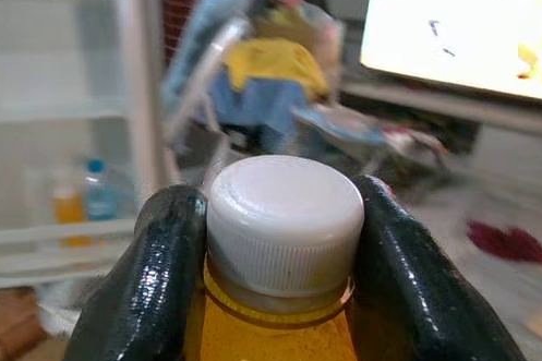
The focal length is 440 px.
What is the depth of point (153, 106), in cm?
80.8
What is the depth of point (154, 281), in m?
0.06
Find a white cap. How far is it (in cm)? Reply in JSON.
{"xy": [286, 216], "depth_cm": 7.2}
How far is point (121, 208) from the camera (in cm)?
88.8
